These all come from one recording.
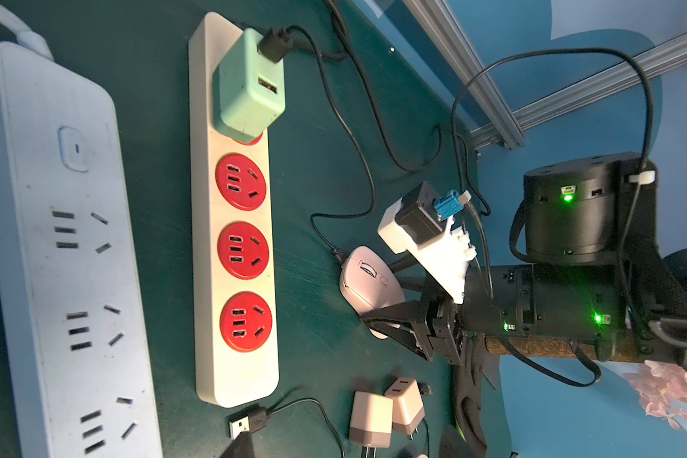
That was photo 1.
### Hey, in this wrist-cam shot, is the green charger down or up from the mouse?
up

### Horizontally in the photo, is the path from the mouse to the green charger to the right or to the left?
left

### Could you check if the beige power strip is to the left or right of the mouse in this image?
left

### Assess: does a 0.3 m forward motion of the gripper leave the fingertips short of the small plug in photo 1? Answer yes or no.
no

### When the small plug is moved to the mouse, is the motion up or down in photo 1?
down

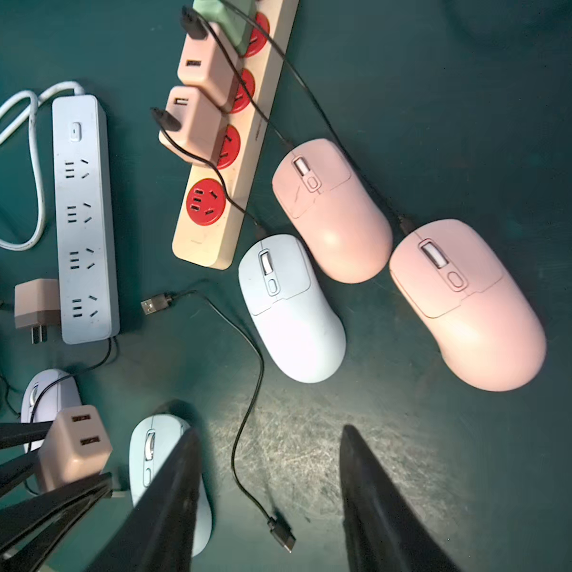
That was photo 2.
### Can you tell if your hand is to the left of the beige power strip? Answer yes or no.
no

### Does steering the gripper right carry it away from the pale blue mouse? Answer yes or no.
no

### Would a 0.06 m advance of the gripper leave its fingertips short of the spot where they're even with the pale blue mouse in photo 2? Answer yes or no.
yes

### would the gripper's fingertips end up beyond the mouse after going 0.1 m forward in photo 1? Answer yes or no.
no

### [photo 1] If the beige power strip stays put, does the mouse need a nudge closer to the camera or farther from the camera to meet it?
closer

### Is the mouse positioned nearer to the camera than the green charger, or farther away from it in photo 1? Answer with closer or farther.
farther

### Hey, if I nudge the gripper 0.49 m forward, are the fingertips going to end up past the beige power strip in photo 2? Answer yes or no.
yes

